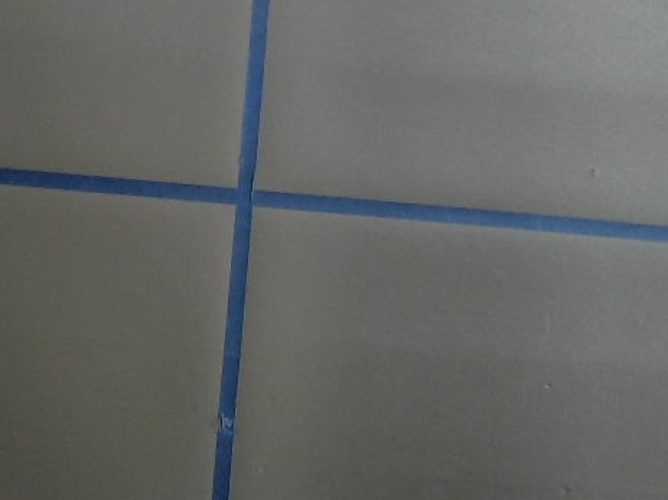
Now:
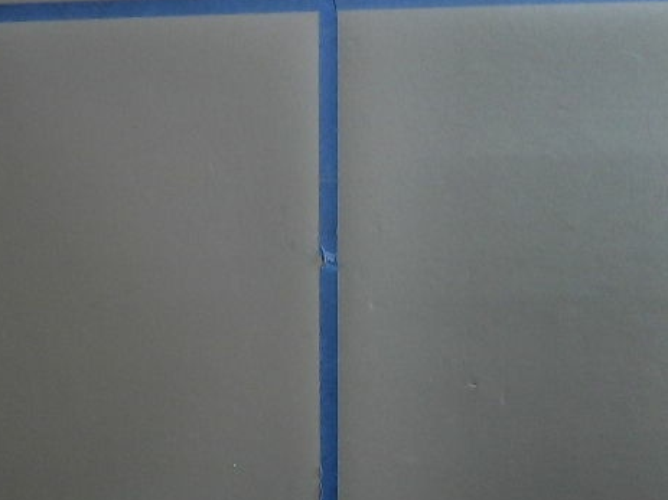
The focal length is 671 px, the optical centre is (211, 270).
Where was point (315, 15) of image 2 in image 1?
[232, 207]
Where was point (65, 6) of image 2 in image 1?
[8, 173]
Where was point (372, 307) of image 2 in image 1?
[262, 471]
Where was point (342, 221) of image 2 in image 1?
[241, 391]
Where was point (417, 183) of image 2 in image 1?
[310, 364]
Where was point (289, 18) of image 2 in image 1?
[209, 207]
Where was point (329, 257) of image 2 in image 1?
[227, 422]
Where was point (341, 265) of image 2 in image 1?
[237, 431]
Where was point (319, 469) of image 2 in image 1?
out of view
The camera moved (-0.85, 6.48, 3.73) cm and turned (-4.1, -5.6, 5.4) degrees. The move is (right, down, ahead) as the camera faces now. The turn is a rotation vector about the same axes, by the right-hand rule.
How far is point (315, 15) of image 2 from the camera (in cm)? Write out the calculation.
Same point in image 1: (232, 207)
Lens distortion: small
Without the rotation = (232, 207) rotated by (4.1, 5.6, -5.4) degrees = (290, 153)
Shift in y = 153 - 15 = 138 px
Pixels from centre = 153 - 270 = -117 px
Depth = (focal length * move down - pixels from centre * move ahead) / shift = (671 * 6.48 - (-117) * 3.73) / 138 = (4348.08 - (-436.41)) / 138 = 4784.49 / 138 = 34.7 cm
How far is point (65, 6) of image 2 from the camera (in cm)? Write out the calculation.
Same point in image 1: (8, 173)
Lens distortion: small
Without the rotation = (8, 173) rotated by (4.1, 5.6, -5.4) degrees = (65, 143)
Shift in y = 143 - 6 = 137 px
Pixels from centre = 143 - 270 = -127 px
Depth = (focal length * move down - pixels from centre * move ahead) / shift = (671 * 6.48 - (-127) * 3.73) / 137 = (4348.08 - (-473.71)) / 137 = 4821.79 / 137 = 35.2 cm
